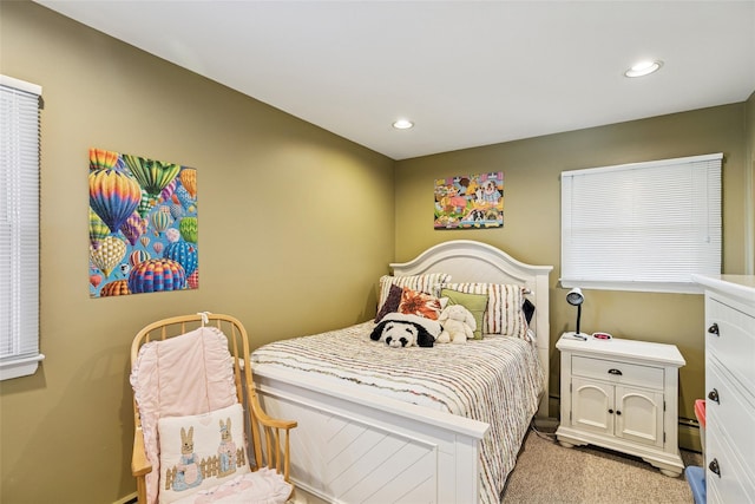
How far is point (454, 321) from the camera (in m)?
2.748
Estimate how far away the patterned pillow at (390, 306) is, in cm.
305.5
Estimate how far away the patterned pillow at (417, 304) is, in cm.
287.3
